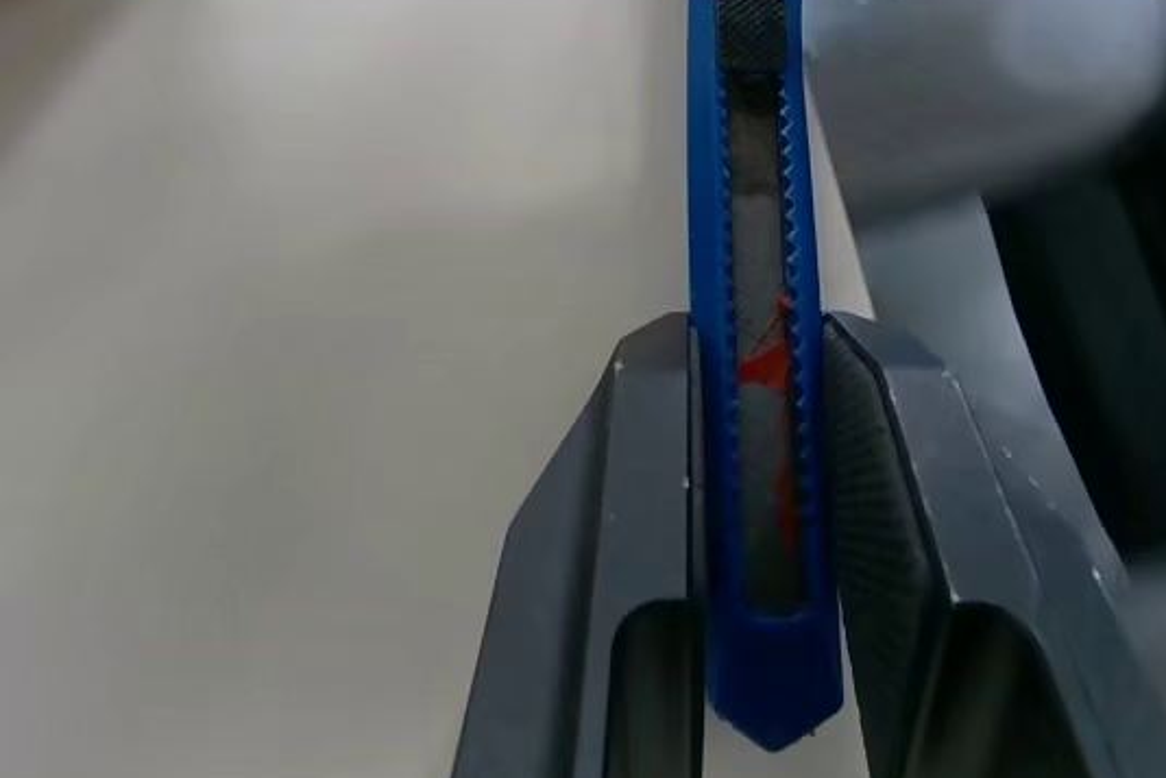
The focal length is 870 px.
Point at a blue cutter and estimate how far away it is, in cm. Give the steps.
Pixel: (757, 308)
Endpoints: (690, 289), (818, 282)
Apparent span = √((818 − 690)² + (289 − 282)²) = 128 px
Actual span ≈ 1.5 cm
Distance from the camera = focal length × actual span ÷ apparent span = 870 × 1.5 ÷ 128 = 10.2 cm
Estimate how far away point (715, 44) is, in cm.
11.2
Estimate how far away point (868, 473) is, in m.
0.074
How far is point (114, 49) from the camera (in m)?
0.124
